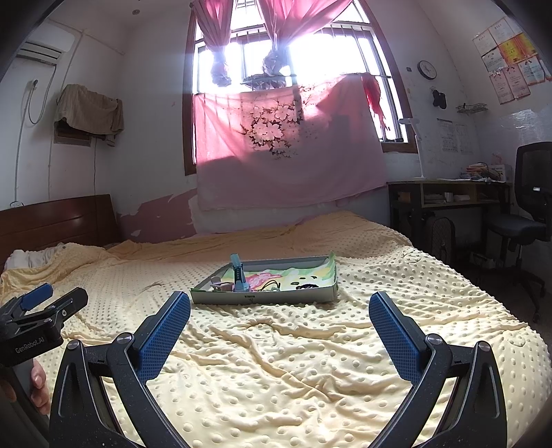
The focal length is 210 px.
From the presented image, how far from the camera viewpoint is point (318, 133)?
1317 mm

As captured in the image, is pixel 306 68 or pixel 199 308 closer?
pixel 199 308

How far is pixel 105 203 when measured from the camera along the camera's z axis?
55.99 inches

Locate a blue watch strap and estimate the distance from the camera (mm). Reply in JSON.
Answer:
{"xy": [238, 272], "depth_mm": 525}

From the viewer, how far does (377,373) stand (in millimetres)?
200

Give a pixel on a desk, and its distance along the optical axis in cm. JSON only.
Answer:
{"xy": [448, 196], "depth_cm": 98.7}

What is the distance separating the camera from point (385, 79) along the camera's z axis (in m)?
1.231

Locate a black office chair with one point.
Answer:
[527,206]

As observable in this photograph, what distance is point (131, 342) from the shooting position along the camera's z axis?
0.061 m

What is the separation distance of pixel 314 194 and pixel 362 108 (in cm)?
74.8

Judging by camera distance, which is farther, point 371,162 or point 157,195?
point 157,195

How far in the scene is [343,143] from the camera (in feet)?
4.262

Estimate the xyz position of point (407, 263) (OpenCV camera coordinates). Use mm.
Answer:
(325, 76, 454)

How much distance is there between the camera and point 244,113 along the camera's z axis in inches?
53.72

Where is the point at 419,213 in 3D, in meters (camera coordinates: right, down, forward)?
(0.793, -0.107, 0.989)

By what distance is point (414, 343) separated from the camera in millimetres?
61

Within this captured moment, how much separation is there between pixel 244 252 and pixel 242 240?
0.905 ft

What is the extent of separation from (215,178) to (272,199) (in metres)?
0.439

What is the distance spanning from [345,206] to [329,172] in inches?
9.91

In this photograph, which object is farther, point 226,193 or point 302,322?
point 226,193
